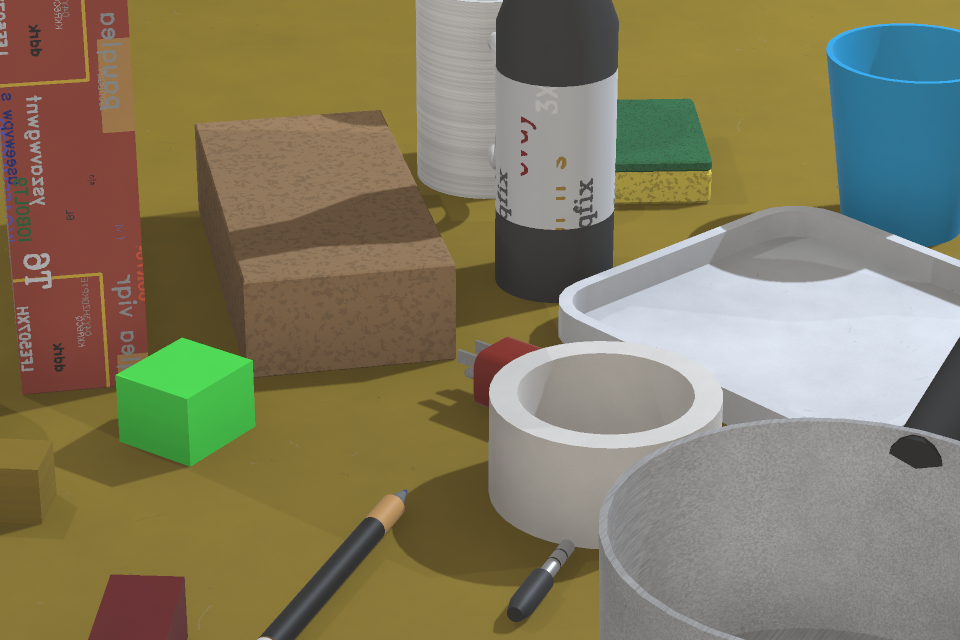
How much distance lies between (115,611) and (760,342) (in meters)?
0.396

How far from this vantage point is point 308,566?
1.102 m

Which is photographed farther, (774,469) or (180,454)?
(180,454)

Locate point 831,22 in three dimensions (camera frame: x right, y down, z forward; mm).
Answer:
(226, -191, 1712)

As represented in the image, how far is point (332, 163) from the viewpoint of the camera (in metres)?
1.364

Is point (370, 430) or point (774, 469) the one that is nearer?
point (774, 469)

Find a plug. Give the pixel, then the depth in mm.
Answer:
(538, 584), 1071 mm

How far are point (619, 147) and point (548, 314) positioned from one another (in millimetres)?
165

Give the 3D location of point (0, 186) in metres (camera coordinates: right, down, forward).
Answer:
(-0.264, -0.073, 1.466)

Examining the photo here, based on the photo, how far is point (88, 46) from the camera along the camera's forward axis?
117.4cm

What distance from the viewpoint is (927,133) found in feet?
4.446

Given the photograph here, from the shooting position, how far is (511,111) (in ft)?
4.257

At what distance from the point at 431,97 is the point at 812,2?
0.402 m

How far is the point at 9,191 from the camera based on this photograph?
119.6 cm

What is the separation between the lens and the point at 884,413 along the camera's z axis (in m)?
1.219

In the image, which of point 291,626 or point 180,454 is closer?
point 291,626

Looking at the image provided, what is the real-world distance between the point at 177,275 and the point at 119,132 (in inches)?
7.00

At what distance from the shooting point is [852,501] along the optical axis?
1.027m
